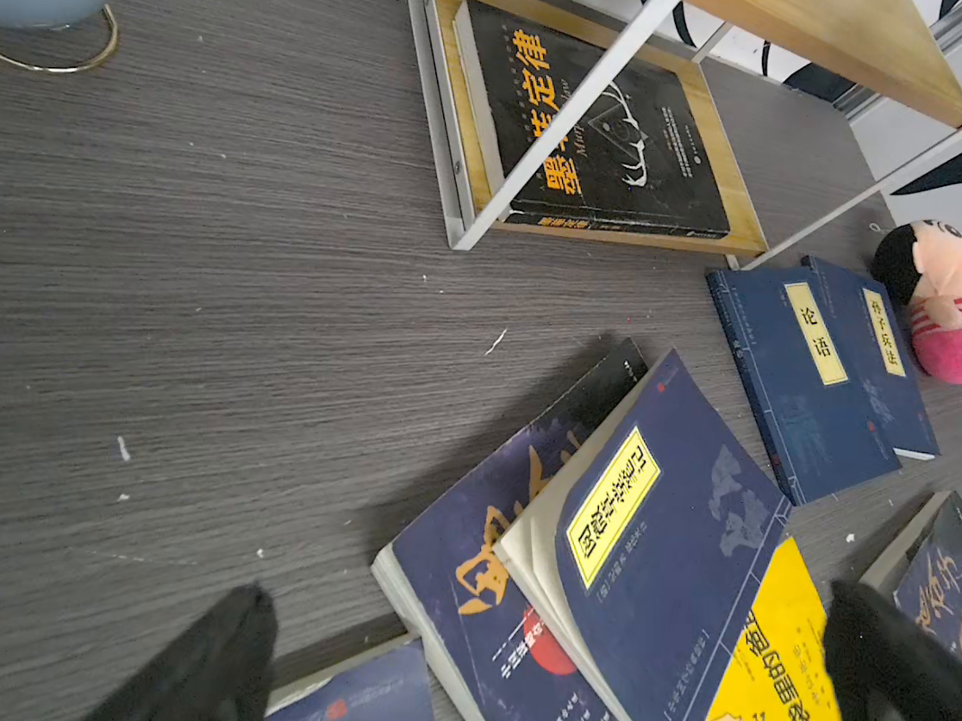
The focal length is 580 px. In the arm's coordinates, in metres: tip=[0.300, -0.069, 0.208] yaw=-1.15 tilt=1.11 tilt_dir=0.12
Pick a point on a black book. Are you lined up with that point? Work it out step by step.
Black book: pixel (593, 139)
Going straight down, the gripper lands at: (294, 661)
Offset right in the image ≈ 0.124 m
Offset up in the image ≈ 0.291 m
Image right, in the arm's axes = (cos(yaw), sin(yaw)) = (cos(-1.15), sin(-1.15)) = (0.408, -0.913)
Image up, in the arm's axes = (-sin(yaw), cos(yaw)) = (0.913, 0.408)
Move = offset right · image right + offset up · image up = 0.124 · (0.408, -0.913) + 0.291 · (0.913, 0.408) = (0.316, 0.006) m
New position = tip + move = (0.300, -0.069) + (0.316, 0.006) = (0.616, -0.063) m
Length of the move = √(0.316² + 0.006²) = 0.316 m
Lined up (within 0.02 m)? 0.316 ≥ 0.02, so no
